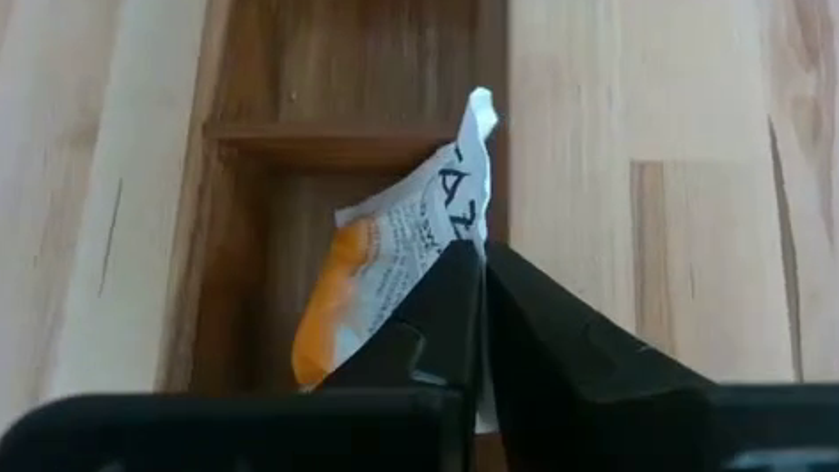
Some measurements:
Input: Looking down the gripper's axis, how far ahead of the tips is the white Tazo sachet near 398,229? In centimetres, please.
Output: 1.2 centimetres along the approach axis.
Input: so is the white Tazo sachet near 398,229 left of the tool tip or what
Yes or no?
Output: yes
